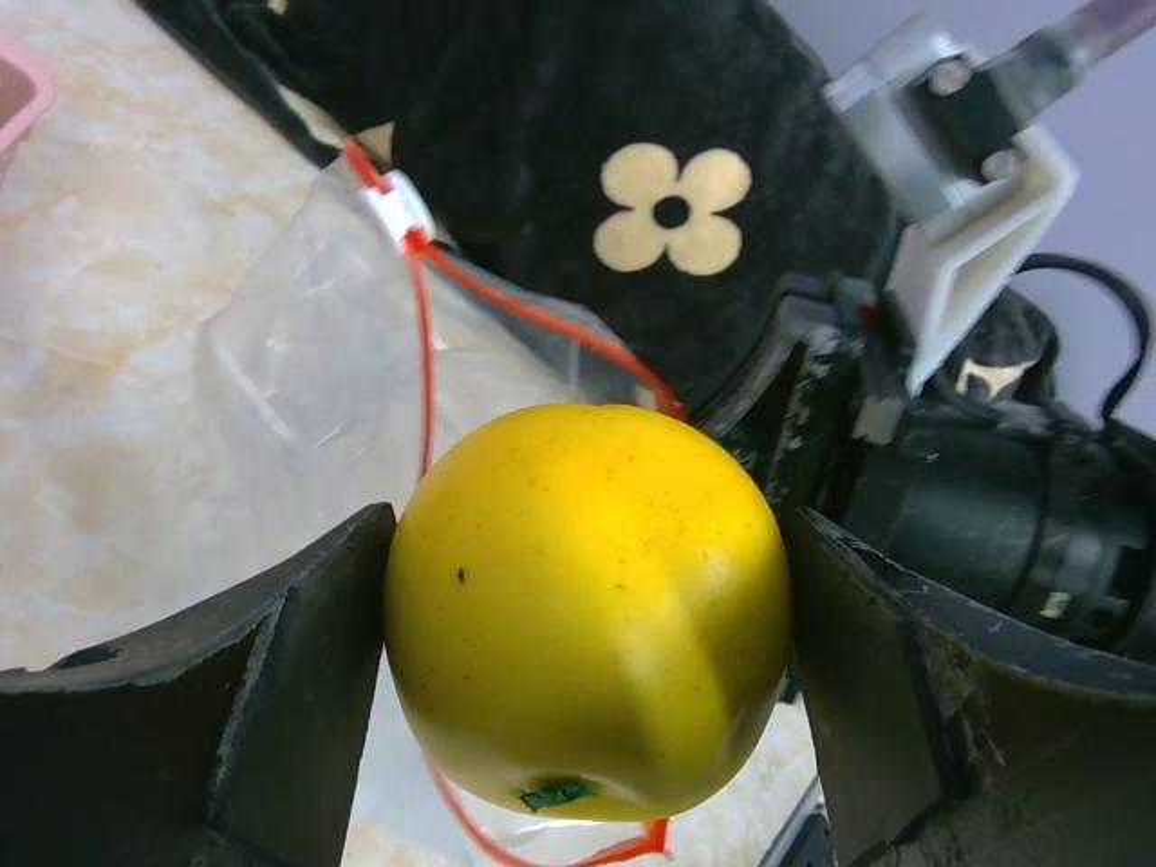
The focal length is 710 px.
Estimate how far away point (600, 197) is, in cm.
46.8
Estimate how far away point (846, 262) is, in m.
0.49
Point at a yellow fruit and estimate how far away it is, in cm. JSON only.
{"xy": [587, 609], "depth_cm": 10.4}
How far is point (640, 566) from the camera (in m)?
0.11
